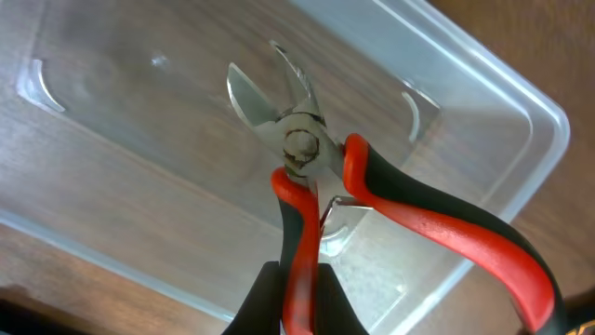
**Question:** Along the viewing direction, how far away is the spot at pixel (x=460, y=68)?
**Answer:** Somewhere near 22.9 centimeters.

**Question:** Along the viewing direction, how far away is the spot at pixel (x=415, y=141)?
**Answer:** Somewhere near 24.5 centimeters.

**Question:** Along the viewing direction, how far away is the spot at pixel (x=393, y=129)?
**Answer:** Somewhere near 24.2 centimeters.

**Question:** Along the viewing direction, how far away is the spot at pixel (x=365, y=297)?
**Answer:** Somewhere near 29.3 centimeters.

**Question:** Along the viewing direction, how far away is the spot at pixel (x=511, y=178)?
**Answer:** Somewhere near 25.6 centimeters.

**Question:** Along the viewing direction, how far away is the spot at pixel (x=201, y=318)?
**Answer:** Somewhere near 29.9 centimeters.

